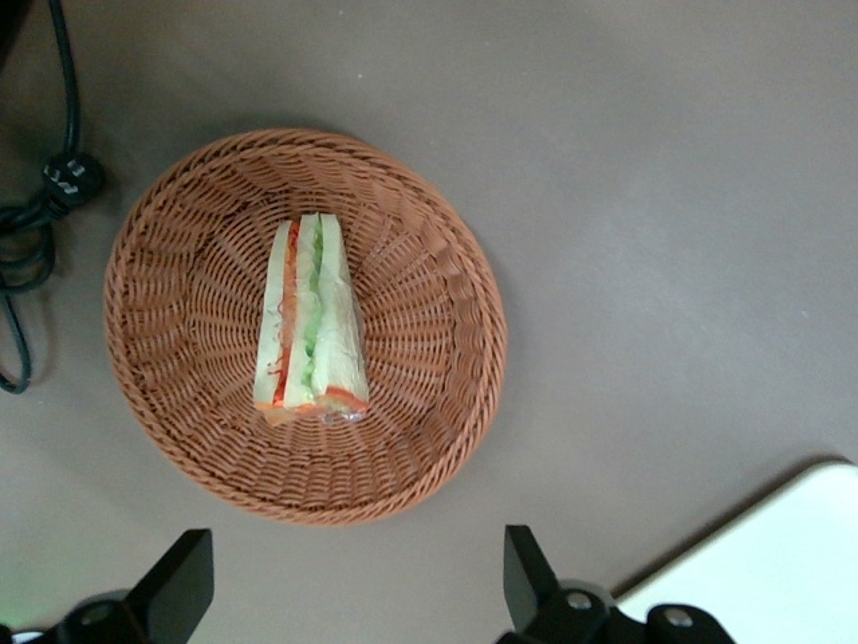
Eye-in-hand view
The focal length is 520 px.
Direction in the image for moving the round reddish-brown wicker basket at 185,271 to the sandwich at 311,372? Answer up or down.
Down.

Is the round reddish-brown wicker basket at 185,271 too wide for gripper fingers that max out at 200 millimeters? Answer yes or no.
Yes.

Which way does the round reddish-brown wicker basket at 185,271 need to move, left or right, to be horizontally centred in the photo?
Right.

